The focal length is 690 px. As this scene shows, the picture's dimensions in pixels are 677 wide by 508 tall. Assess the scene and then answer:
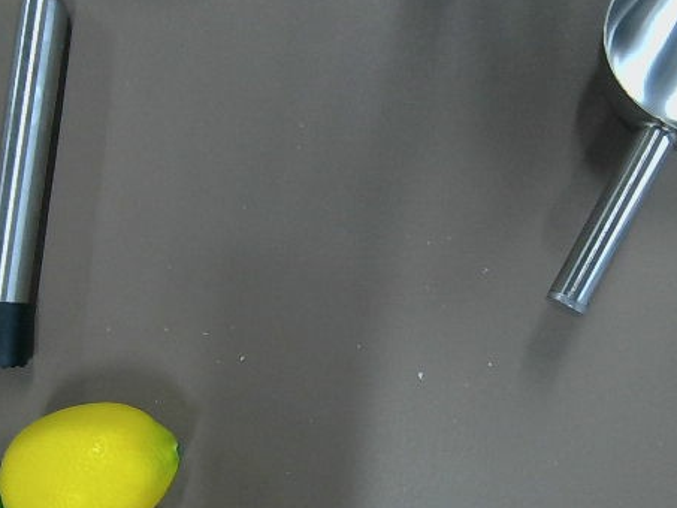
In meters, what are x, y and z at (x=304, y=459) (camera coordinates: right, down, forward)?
(-0.019, 0.111, 0.371)

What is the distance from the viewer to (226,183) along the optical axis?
38.4 cm

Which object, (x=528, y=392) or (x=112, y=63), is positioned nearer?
(x=528, y=392)

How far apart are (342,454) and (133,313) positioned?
140 millimetres

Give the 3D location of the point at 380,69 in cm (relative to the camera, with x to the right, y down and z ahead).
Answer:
(2.3, -10.0, 37.7)

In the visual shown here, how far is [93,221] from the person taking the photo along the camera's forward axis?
392mm

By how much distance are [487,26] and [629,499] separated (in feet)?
0.853

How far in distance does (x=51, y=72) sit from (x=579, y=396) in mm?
333

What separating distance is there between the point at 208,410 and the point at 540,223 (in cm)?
20.6

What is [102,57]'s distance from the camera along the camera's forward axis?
1.302 feet

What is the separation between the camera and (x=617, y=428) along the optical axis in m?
0.352

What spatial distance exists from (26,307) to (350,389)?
0.601 feet

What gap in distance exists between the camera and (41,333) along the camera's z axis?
1.288ft

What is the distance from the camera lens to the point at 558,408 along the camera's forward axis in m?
0.356

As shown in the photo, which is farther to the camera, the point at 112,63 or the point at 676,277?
the point at 112,63

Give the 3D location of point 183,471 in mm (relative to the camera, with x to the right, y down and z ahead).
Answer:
(-85, 120, 378)

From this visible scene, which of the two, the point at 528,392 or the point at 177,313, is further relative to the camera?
the point at 177,313

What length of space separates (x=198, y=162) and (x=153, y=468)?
6.46 inches

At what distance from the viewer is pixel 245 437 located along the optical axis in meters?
0.375

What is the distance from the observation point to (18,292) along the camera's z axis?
0.377 meters

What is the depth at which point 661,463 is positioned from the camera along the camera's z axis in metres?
0.349
